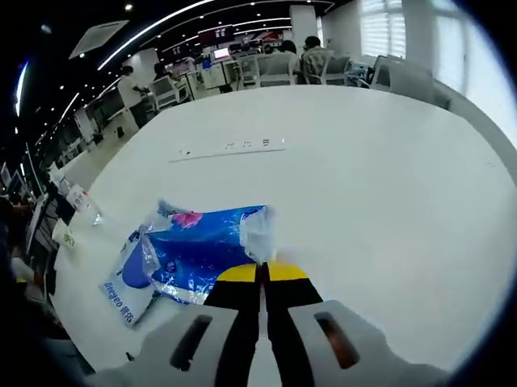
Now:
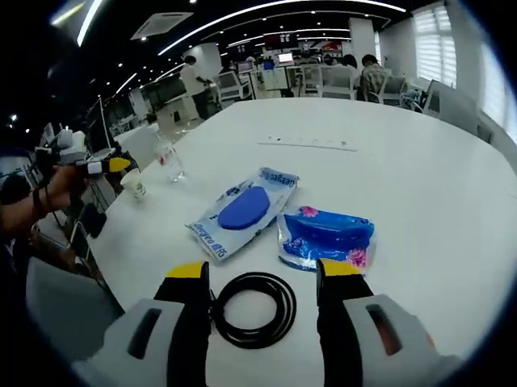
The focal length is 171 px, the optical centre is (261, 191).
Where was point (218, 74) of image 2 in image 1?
[153, 81]
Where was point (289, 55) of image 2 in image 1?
[225, 50]
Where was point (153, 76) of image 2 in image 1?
[96, 93]
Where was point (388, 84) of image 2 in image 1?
[330, 64]
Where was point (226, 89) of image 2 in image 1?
[163, 95]
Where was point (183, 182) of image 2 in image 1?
[102, 225]
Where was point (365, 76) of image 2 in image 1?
[305, 60]
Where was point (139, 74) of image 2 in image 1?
[81, 93]
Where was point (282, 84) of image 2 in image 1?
[220, 81]
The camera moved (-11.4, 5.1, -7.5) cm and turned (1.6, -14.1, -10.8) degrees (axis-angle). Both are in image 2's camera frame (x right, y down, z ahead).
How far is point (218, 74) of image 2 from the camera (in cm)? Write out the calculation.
In image 1: (153, 81)
Lens distortion: too large to triangulate
Depth by eye: about 234.7 cm
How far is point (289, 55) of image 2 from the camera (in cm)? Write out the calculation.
In image 1: (225, 50)
Lens distortion: too large to triangulate
Depth by eye: about 231.0 cm
